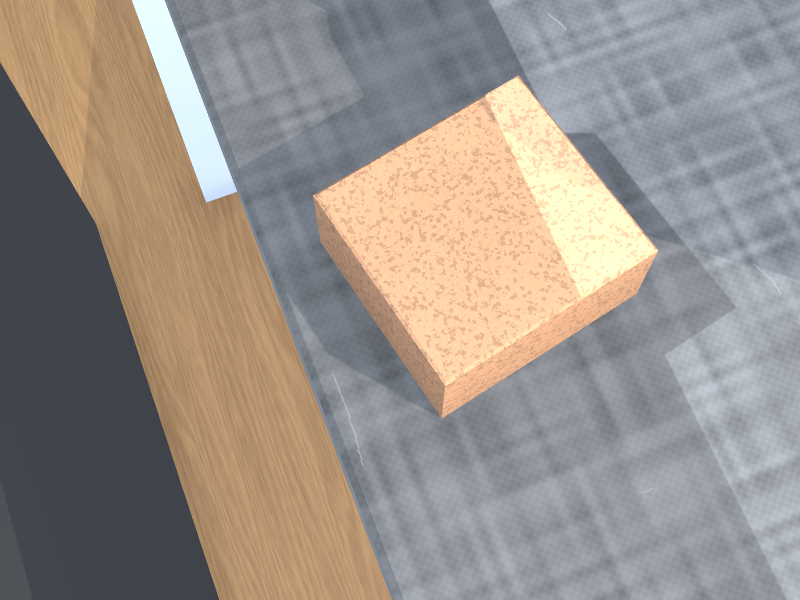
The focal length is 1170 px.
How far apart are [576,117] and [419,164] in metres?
0.06

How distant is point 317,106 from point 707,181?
114 mm

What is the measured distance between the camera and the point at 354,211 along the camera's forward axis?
11.60 inches

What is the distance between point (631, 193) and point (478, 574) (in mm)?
115

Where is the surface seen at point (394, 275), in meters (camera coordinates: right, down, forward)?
(-0.001, -0.006, 0.288)

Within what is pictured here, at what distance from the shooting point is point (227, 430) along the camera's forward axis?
1.20m

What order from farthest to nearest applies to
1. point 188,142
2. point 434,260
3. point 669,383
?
point 188,142 → point 669,383 → point 434,260

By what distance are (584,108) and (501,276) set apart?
0.256 feet

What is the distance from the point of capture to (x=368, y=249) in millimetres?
291

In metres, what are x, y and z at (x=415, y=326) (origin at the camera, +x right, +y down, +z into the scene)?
(0.004, 0.006, 0.284)

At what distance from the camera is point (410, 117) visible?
1.115 feet

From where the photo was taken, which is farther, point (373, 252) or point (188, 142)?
point (188, 142)

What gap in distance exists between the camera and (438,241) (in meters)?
0.29

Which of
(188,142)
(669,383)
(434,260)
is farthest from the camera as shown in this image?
(188,142)

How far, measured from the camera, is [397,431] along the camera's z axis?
30.7 cm

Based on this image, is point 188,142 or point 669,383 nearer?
point 669,383

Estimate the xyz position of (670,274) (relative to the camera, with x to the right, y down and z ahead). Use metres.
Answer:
(0.075, -0.007, 0.322)

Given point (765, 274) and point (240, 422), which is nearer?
point (765, 274)

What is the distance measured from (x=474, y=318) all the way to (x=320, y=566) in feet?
2.98

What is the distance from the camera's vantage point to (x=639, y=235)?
0.958ft

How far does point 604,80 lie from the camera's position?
1.129 feet

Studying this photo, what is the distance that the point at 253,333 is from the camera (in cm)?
123.5

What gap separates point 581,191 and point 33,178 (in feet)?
2.34
